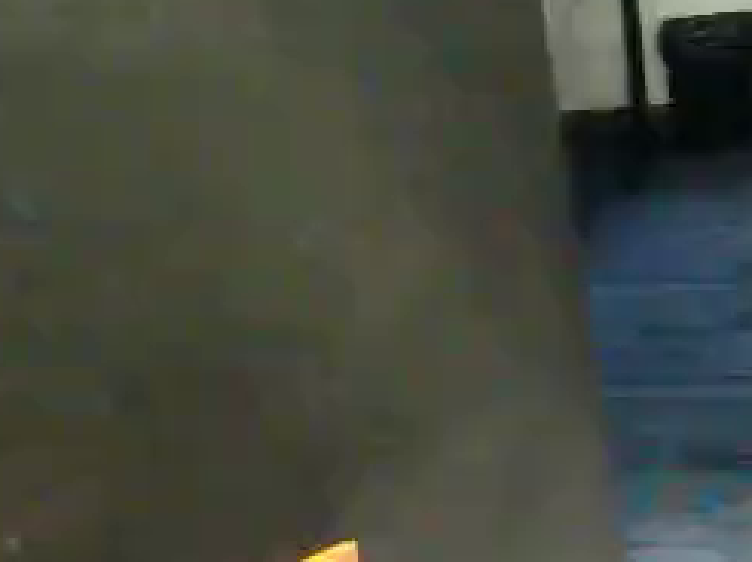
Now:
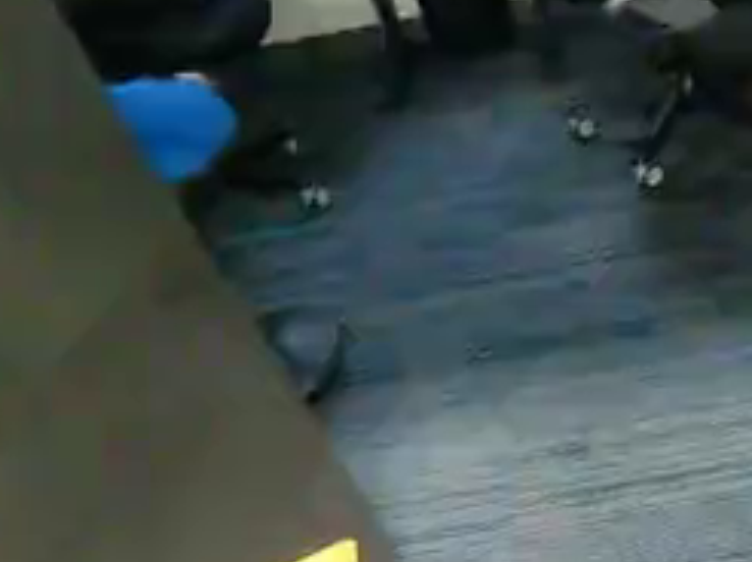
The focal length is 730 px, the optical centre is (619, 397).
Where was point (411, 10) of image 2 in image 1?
[661, 99]
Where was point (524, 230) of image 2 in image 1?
out of view
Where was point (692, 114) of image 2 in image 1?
out of view
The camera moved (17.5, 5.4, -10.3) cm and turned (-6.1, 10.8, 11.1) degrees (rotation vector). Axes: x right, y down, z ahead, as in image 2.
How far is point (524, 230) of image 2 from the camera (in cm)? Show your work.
Same point in image 1: out of view, so can't triangulate
Depth ≈ 182.5 cm
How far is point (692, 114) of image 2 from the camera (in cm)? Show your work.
Same point in image 1: out of view, so can't triangulate
Depth ≈ 212.4 cm
